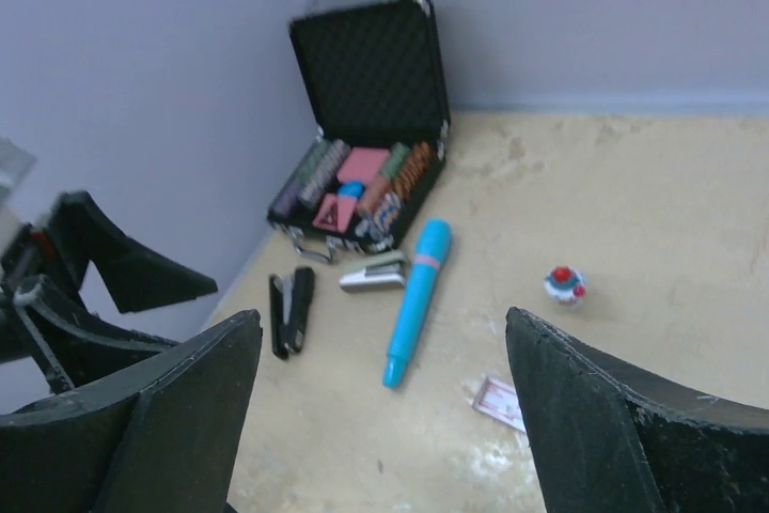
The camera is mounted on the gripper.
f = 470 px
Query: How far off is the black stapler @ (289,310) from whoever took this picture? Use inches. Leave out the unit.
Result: 27.8
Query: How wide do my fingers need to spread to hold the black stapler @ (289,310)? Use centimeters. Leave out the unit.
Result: 6.1
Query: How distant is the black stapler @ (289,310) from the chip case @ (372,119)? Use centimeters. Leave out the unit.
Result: 36.6
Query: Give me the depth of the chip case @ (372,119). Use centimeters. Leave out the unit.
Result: 81.9
